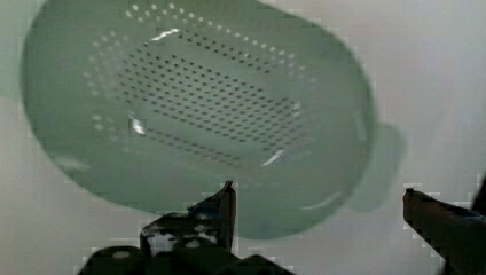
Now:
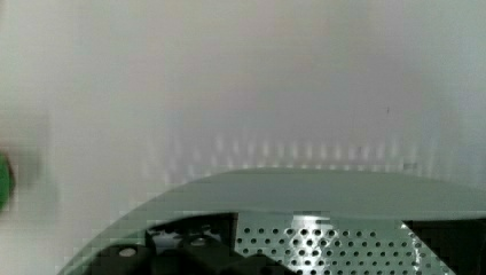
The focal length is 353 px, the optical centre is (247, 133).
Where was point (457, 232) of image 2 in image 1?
on the gripper
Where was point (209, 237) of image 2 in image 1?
on the gripper
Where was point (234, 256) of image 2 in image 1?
on the gripper
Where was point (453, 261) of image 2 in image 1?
on the gripper
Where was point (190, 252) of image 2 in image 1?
on the gripper
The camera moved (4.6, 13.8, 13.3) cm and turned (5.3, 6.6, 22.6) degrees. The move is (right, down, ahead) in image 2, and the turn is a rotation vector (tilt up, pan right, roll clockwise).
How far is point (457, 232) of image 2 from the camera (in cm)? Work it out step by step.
Match in image 1: it moves with the camera, so can't triangulate
Estimated depth ≈ 13.4 cm
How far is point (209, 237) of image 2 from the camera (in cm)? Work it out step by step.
Match in image 1: it moves with the camera, so can't triangulate
Estimated depth ≈ 10.6 cm
